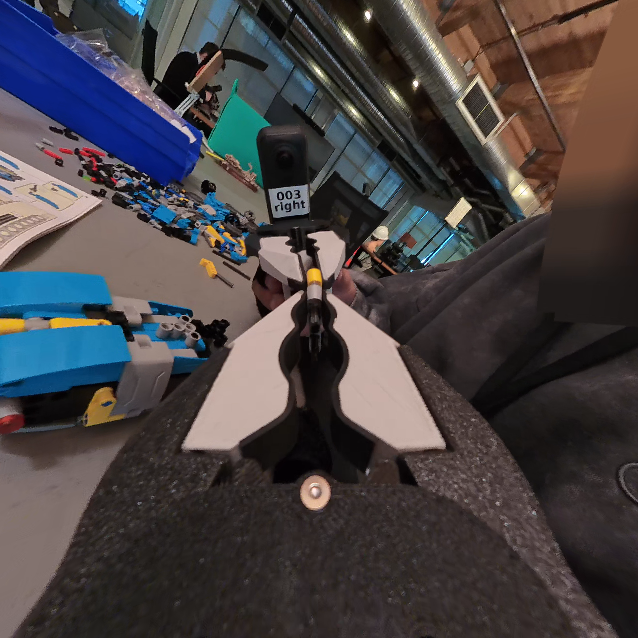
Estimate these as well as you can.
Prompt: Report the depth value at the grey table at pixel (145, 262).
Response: 0.290 m.

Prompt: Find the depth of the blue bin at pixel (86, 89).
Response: 0.399 m.

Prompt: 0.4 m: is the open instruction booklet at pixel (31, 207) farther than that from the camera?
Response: No.

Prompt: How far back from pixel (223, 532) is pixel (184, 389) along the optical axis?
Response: 0.032 m.

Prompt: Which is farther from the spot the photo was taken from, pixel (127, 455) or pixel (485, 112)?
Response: Pixel (485, 112).

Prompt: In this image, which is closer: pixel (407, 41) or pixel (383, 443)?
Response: Pixel (383, 443).

